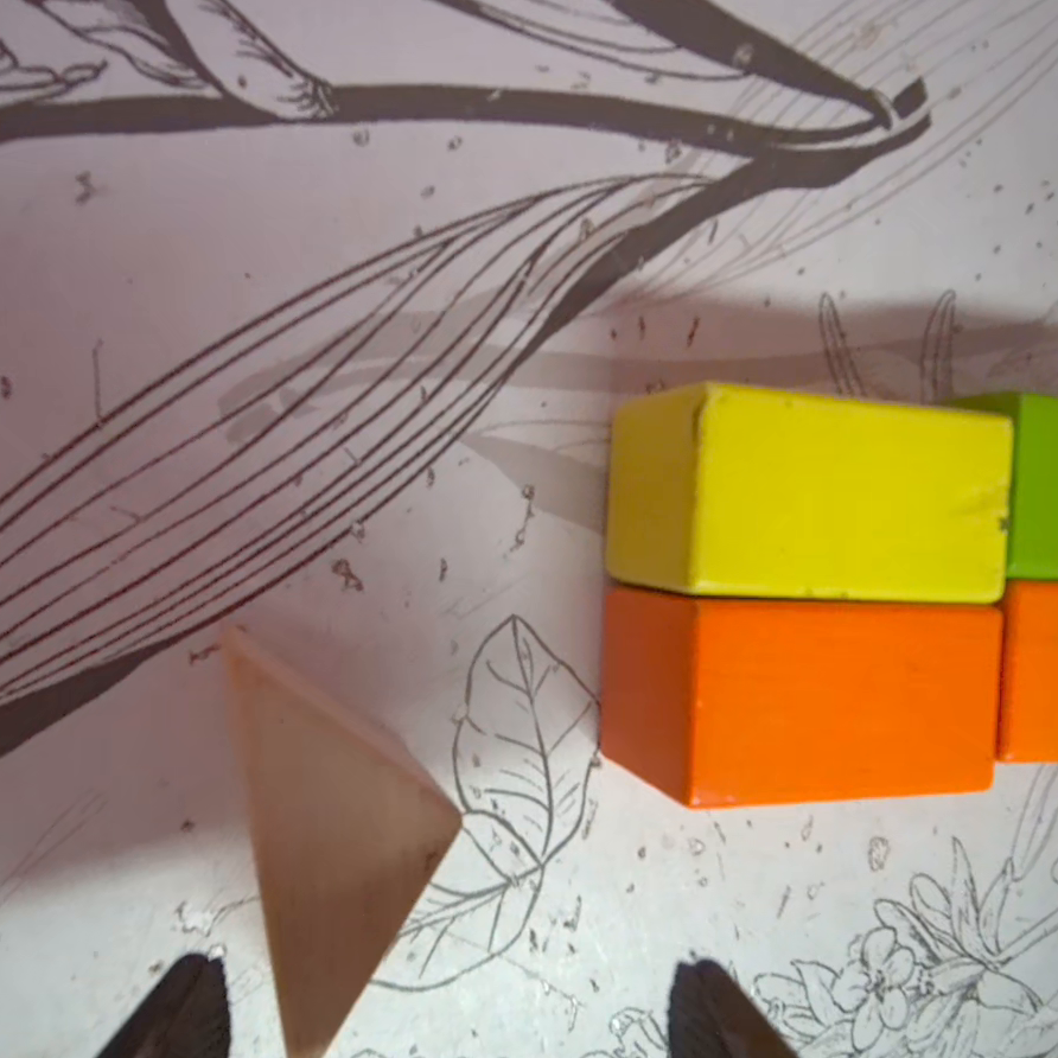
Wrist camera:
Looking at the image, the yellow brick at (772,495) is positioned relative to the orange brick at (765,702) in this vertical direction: up.
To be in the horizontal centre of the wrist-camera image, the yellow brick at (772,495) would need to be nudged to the left.
